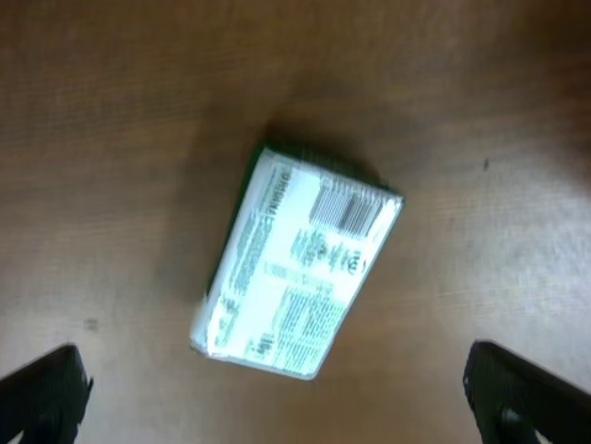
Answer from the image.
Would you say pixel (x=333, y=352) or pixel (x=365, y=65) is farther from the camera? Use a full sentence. When pixel (x=333, y=352) and pixel (x=365, y=65) are compared by camera distance, the farther is pixel (x=333, y=352).
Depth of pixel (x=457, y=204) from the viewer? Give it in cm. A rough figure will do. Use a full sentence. Relative to the camera, pixel (x=457, y=204) sits at a depth of 17 cm.
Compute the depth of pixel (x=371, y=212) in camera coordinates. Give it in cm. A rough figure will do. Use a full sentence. The camera sees pixel (x=371, y=212) at a depth of 14 cm.
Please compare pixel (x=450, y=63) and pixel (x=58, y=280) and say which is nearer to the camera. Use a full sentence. Of pixel (x=450, y=63) and pixel (x=58, y=280), the one in front from the camera's view is pixel (x=450, y=63).
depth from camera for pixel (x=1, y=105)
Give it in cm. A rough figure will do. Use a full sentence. The camera depth at pixel (x=1, y=105) is 15 cm.
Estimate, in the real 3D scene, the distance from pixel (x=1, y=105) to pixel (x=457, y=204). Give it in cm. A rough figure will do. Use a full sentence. Measured point to point, pixel (x=1, y=105) and pixel (x=457, y=204) are 19 cm apart.
